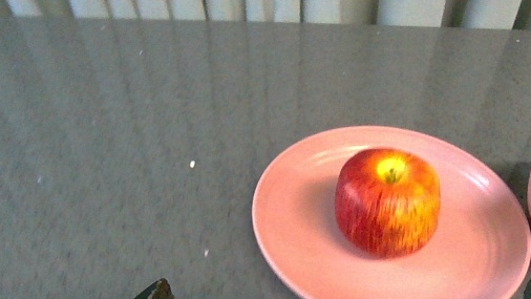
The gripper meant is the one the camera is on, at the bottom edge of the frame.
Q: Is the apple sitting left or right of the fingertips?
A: right
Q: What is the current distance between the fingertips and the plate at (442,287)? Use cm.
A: 20.2 centimetres
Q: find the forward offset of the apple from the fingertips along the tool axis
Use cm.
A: 14.7 centimetres
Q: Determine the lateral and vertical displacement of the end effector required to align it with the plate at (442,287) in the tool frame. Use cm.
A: right by 8.5 centimetres, down by 12.4 centimetres
